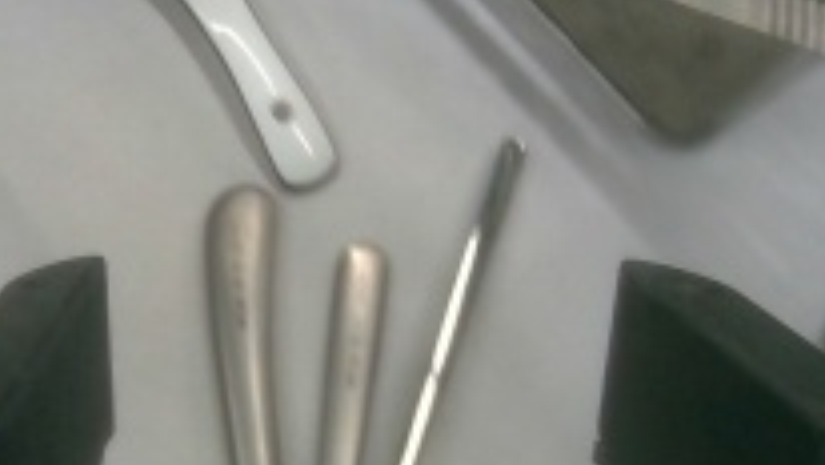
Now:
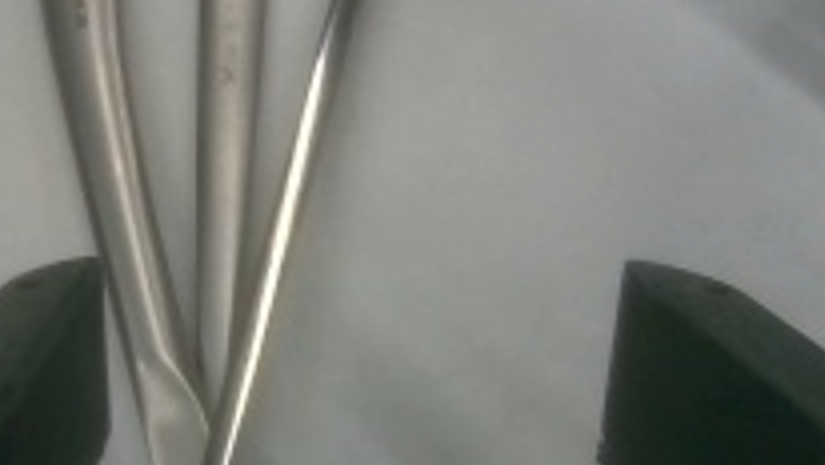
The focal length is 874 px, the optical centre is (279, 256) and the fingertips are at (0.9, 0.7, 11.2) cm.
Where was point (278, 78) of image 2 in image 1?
[386, 385]
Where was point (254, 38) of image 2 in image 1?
[372, 351]
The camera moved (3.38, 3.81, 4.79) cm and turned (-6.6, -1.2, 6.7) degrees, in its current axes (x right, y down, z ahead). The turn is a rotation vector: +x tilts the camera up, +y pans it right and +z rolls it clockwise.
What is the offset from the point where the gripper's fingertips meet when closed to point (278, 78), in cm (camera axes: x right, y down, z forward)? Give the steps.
Match in image 1: (386, 385)
Lens distortion: small
Corrected for the turn = (386, 385) rotated by (6.6, 1.2, -6.7) degrees = (412, 270)
Shift in y = 270 − 78 = 192 px
Pixels from centre = 270 − 256 = 14 px
Depth = (focal length × move down − pixels from centre × move ahead) ÷ shift = (874 × 3.81 − 14 × 4.79) ÷ 192 = (3329.94 − 67.06) ÷ 192 = 3262.88 ÷ 192 = 17.0 cm
Right of the camera = (x − centre x) × depth ÷ focal length = (278 − 279) × 17.0 ÷ 874 = 0.0 cm
Down from the camera = (y − centre y) × depth ÷ focal length = (78 − 256) × 17.0 ÷ 874 = -3.5 cm
Offset = (right, down, depth) − fingertips = (0.0, -3.5, 17.0) − (0.9, 0.7, 11.2) = (-0.9, -4.2, 5.8) cm
Would closing now pinch that exact spot? no
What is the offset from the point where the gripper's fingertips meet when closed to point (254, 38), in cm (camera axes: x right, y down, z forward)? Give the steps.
Match in image 1: (372, 351)
Lens distortion: small
Corrected for the turn = (372, 351) rotated by (6.6, 1.2, -6.7) degrees = (395, 238)
Shift in y = 238 − 38 = 200 px
Pixels from centre = 238 − 256 = -18 px
Depth = (focal length × move down − pixels from centre × move ahead) ÷ shift = (874 × 3.81 − (-18) × 4.79) ÷ 200 = (3329.94 − (-86.22)) ÷ 200 = 3416.16 ÷ 200 = 17.1 cm
Right of the camera = (x − centre x) × depth ÷ focal length = (254 − 279) × 17.1 ÷ 874 = -0.5 cm
Down from the camera = (y − centre y) × depth ÷ focal length = (38 − 256) × 17.1 ÷ 874 = -4.3 cm
Offset = (right, down, depth) − fingertips = (-0.5, -4.3, 17.1) − (0.9, 0.7, 11.2) = (-1.4, -5.0, 5.9) cm
Would closing now pinch that exact spot? no
